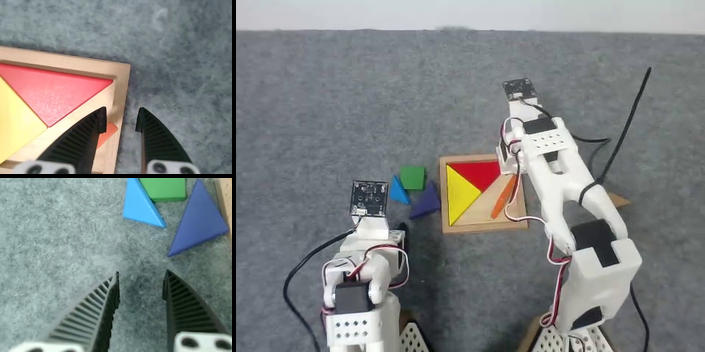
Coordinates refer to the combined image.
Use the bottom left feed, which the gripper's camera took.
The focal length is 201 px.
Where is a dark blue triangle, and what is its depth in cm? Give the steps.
Pixel: (197, 218)
Edge pixels: (182, 217), (225, 233)
Apparent size = √((225 − 182)² + (233 − 217)²) = 46 px
Physical size ≈ 3.3 cm
Depth = focal length × physical size ÷ apparent size = 201 × 3.3 ÷ 46 = 14.4 cm
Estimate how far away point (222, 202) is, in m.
0.154
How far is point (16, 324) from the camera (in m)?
0.152
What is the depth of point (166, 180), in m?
0.157
